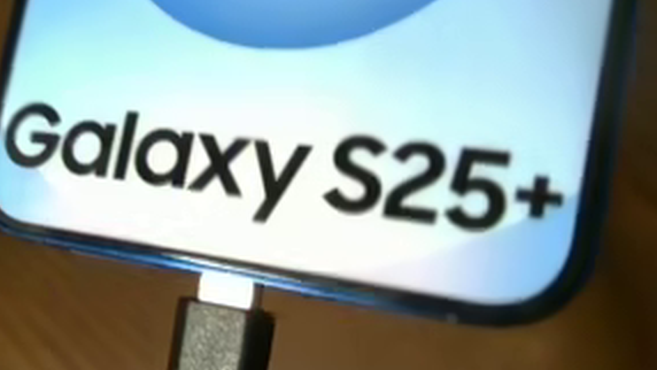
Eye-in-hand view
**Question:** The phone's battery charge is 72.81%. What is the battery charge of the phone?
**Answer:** 72.81%

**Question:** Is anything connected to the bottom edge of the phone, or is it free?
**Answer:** A connector is attached

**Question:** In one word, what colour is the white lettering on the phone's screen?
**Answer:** Black

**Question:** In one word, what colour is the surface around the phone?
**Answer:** Brown

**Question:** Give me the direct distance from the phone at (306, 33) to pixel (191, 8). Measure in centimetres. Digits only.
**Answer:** 1.3

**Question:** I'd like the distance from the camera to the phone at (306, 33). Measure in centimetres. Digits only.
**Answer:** 7.9

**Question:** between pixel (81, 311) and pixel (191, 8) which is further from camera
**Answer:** pixel (81, 311)

